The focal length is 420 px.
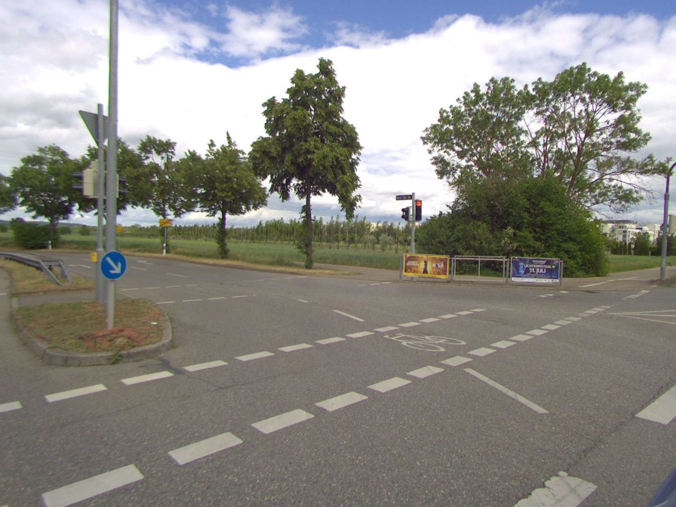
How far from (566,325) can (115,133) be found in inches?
365

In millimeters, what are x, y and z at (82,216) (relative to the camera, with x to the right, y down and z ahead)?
(-30533, -4249, 52081)

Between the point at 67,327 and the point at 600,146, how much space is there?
29334 mm

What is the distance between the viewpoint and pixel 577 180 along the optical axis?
27.5m

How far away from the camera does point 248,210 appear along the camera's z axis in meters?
33.0

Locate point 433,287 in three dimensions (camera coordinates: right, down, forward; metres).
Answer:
(3.38, 1.13, 14.65)

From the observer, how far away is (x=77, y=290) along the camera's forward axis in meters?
13.6

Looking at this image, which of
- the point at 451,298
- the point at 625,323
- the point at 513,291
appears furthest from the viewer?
the point at 513,291

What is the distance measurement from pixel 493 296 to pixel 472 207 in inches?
529

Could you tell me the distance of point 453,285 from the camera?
596 inches

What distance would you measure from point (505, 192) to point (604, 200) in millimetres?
11300

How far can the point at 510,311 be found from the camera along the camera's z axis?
9.66 meters

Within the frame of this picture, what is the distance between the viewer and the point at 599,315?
9156 mm

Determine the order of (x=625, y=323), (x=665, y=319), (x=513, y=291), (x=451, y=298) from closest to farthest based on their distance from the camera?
1. (x=625, y=323)
2. (x=665, y=319)
3. (x=451, y=298)
4. (x=513, y=291)

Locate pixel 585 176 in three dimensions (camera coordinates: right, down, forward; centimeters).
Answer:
(1769, -526, 2919)

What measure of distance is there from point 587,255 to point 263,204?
21.7 m

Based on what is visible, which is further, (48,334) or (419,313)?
(419,313)

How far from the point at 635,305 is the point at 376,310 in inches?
281

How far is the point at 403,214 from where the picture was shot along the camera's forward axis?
56.9 ft

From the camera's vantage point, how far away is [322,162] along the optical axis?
68.1 ft

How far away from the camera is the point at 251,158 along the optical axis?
21.6 meters

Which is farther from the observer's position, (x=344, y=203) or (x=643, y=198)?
(x=643, y=198)

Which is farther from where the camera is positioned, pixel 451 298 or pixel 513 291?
pixel 513 291
